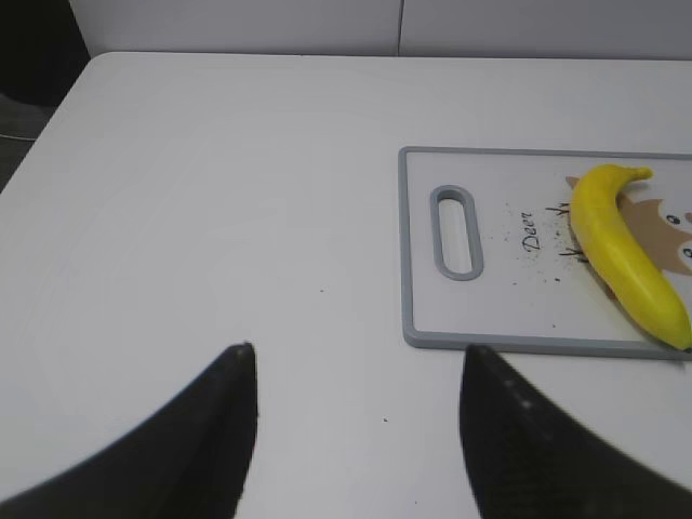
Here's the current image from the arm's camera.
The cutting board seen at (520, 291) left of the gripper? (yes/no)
no

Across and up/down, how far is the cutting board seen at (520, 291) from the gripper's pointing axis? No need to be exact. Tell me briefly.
Shift 133 mm right and 111 mm down.

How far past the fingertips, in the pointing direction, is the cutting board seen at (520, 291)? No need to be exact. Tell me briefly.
About 282 mm.

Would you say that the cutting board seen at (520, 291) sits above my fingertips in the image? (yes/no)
Yes.

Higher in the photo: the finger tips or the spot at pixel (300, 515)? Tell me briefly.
In the photo, the finger tips appear higher than the spot at pixel (300, 515).

